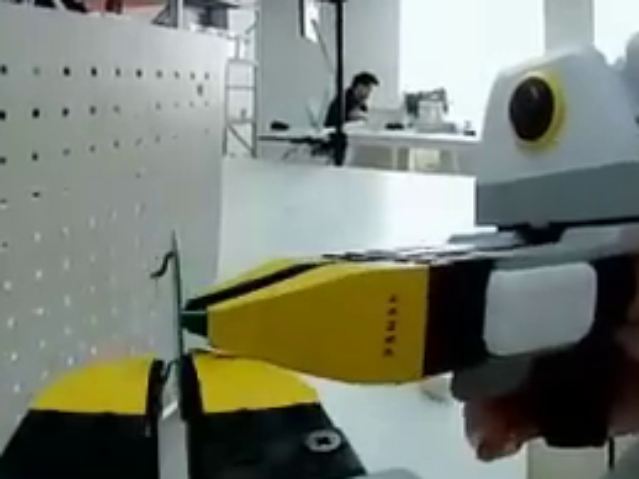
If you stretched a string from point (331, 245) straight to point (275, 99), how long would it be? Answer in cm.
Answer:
424 centimeters
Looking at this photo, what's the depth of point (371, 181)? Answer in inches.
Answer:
71 inches
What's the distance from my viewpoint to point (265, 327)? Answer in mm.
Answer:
115 millimeters
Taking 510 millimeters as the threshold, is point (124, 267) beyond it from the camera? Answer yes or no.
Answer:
no
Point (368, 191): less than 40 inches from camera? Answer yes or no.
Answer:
no
